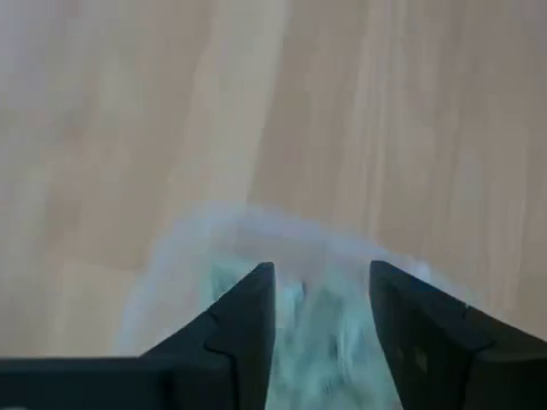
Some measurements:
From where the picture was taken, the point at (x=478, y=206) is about 19 cm away.
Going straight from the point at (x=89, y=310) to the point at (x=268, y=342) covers 16 cm.
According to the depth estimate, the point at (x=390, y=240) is 19 cm from the camera.
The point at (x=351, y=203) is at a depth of 20 cm.
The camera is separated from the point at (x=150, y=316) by 20 cm.
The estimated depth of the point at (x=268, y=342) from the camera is 9 cm.
